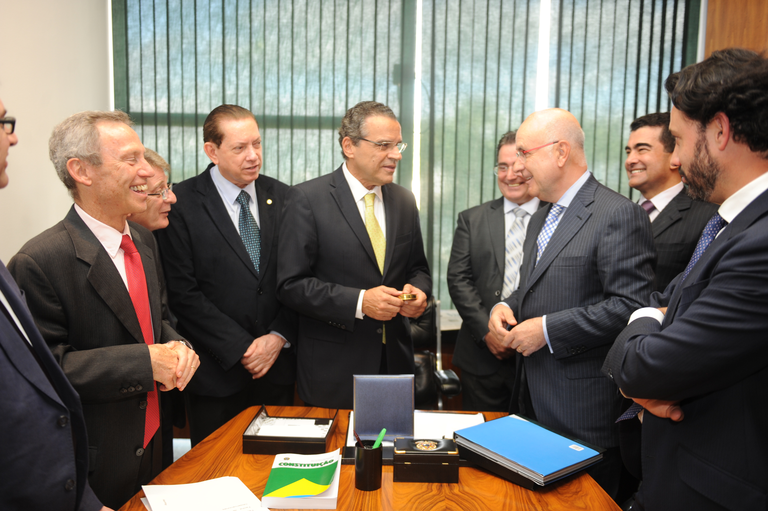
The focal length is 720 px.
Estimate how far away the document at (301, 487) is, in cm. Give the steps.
Edge pixels: (268, 479), (339, 479)
Physical size ≈ 16.4 cm
Apparent size = 339 - 268 = 71 px
Depth = focal length · physical size / apparent size = 720 · 16.4 / 71 = 166.3 cm
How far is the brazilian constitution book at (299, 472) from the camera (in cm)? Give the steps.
Edge pixels: (267, 480), (338, 480)
Physical size ≈ 16.5 cm
Apparent size = 338 - 267 = 71 px
Depth = focal length · physical size / apparent size = 720 · 16.5 / 71 = 167.3 cm
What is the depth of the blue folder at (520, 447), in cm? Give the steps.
Edge pixels: (454, 432), (602, 456)
Physical size ≈ 37.8 cm
Apparent size = √((602 - 454)² + (456 - 432)²) = 150 px
Depth = focal length · physical size / apparent size = 720 · 37.8 / 150 = 181.4 cm
